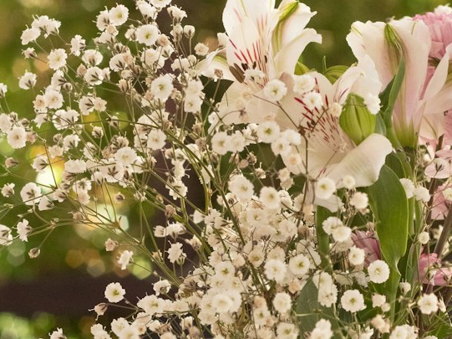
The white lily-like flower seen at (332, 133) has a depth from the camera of 94.3 cm.
